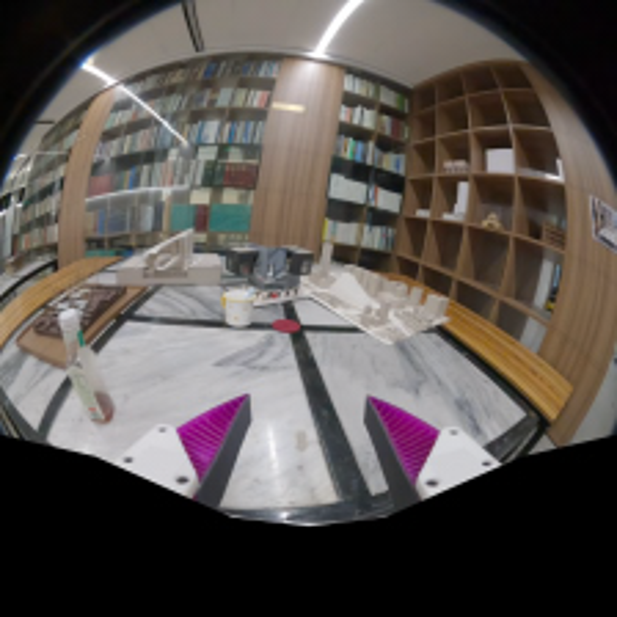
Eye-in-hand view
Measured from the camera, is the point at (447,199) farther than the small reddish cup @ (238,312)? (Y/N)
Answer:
Y
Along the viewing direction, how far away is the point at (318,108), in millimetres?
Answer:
approximately 1960 millimetres
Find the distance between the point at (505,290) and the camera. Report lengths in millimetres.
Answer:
approximately 1349 millimetres
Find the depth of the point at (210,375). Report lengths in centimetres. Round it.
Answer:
approximately 48 centimetres
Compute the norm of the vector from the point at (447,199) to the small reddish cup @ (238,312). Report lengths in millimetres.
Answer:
approximately 2436 millimetres
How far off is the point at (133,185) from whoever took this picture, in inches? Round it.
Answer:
approximately 73 inches
